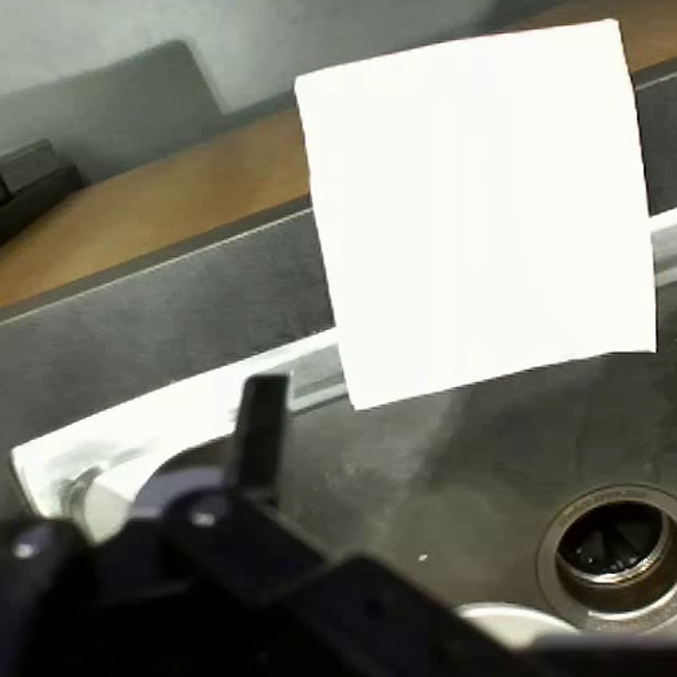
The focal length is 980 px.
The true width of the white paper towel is 14.2 cm.
